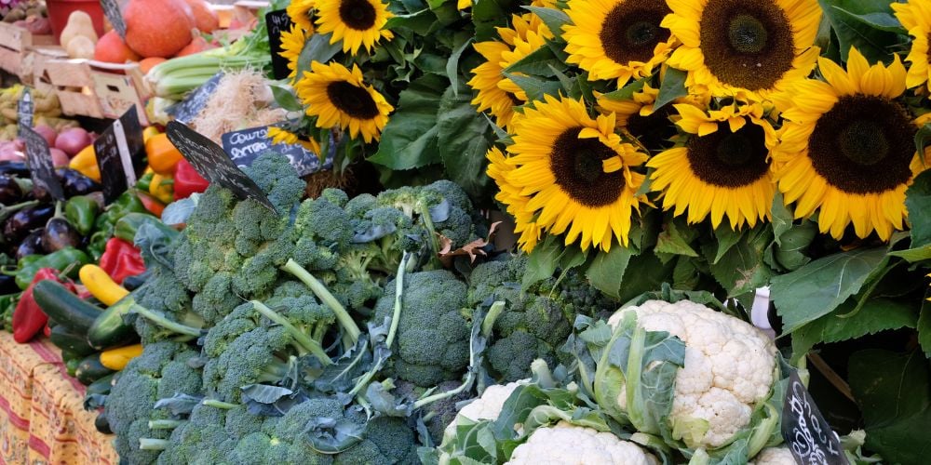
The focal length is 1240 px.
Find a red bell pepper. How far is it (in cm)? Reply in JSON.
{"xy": [32, 310], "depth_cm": 186.8}
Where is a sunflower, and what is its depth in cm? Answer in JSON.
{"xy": [571, 174], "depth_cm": 125.7}
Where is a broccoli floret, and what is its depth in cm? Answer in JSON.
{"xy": [531, 312], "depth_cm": 137.2}
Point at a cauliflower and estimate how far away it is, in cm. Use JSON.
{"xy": [710, 369], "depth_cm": 115.5}
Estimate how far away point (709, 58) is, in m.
1.185
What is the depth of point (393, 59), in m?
1.689
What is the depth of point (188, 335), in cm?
151.5
